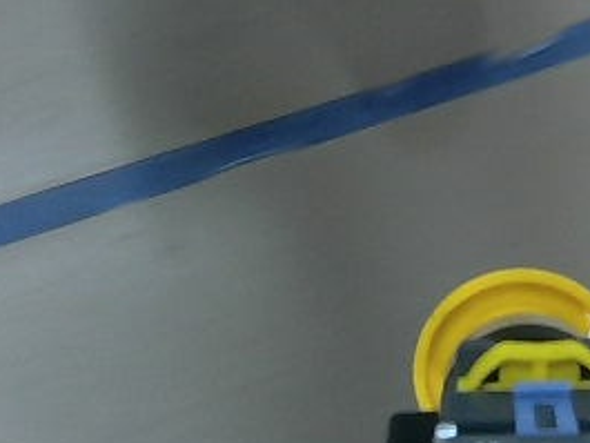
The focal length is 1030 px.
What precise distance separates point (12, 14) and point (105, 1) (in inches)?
0.88

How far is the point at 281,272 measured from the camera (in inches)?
11.31

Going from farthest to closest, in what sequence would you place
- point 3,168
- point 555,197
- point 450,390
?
point 555,197 → point 3,168 → point 450,390

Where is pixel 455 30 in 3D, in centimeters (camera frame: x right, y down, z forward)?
(4.4, -5.3, 28.1)

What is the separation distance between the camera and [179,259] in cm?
28.3

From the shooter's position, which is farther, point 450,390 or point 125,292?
point 125,292

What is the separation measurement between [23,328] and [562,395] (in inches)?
6.74

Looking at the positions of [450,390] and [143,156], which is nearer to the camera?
[450,390]

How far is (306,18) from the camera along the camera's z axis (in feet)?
0.901

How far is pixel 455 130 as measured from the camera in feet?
0.940

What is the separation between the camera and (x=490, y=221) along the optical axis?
11.54 inches

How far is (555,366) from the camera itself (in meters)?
0.157

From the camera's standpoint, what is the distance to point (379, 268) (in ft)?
0.955

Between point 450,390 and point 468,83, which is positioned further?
point 468,83

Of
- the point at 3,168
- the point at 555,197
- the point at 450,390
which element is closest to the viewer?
the point at 450,390

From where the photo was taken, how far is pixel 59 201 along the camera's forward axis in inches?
10.85

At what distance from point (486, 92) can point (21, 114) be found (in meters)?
0.122

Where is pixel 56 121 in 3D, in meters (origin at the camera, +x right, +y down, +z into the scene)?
(-0.059, -0.026, 0.272)

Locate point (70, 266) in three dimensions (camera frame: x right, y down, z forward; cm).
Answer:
(-5.6, 1.1, 27.9)

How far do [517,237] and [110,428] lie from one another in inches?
4.77

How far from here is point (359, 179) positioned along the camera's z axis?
0.936ft

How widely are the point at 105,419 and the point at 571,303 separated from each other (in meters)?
0.149
